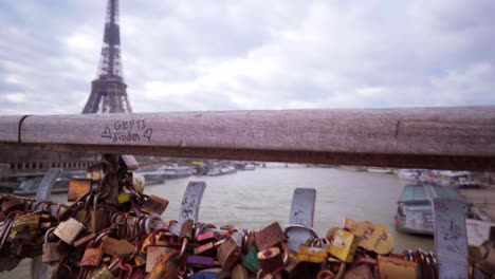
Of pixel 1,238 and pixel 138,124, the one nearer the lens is pixel 138,124.
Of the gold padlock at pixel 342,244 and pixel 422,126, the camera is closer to pixel 422,126.
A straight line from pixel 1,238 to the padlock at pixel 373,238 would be 77.0 cm long.
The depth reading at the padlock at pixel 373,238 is 59.8 cm.
